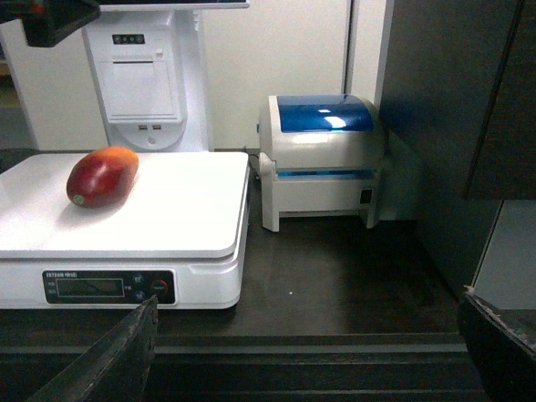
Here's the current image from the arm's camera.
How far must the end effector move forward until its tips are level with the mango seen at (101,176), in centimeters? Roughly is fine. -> Approx. 29 cm
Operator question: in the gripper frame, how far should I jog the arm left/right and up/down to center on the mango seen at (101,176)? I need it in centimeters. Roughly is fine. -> Left by 19 cm, then down by 8 cm
